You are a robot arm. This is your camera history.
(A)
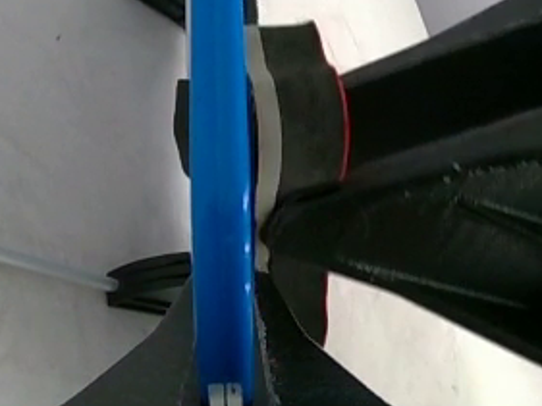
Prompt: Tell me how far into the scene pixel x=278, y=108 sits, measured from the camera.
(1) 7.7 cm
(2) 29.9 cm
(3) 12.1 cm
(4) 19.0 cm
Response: (3) 12.1 cm

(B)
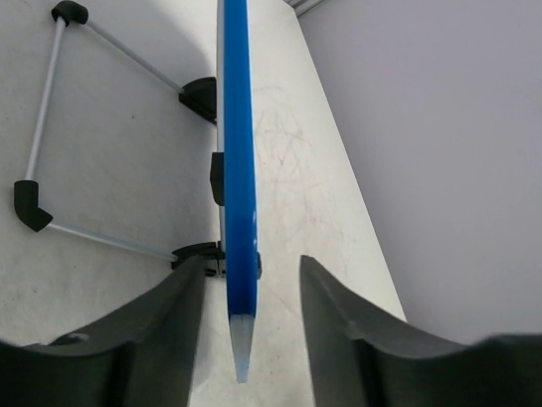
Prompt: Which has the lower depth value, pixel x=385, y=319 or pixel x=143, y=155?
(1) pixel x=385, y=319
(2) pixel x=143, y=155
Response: (1) pixel x=385, y=319

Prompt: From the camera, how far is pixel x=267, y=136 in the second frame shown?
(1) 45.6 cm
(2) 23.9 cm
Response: (1) 45.6 cm

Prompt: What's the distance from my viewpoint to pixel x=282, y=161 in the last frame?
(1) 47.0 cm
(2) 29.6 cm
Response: (1) 47.0 cm

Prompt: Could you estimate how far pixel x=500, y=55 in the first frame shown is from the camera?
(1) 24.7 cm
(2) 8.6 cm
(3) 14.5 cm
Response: (3) 14.5 cm

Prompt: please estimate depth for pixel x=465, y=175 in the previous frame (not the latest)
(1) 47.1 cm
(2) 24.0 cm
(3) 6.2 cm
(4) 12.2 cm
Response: (4) 12.2 cm

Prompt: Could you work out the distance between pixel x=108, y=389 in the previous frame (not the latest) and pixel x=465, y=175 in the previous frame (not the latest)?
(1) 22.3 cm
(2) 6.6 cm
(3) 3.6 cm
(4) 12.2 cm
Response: (2) 6.6 cm

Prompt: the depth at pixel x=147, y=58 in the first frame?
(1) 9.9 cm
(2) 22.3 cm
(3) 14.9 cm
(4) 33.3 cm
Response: (4) 33.3 cm

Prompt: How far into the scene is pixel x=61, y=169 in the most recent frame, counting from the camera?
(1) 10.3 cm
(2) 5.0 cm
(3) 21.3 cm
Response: (3) 21.3 cm

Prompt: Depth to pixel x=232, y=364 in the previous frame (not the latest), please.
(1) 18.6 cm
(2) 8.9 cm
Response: (2) 8.9 cm

